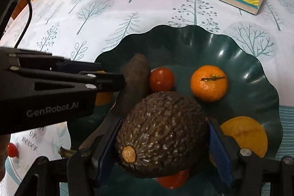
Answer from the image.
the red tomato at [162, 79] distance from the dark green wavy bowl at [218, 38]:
4 inches
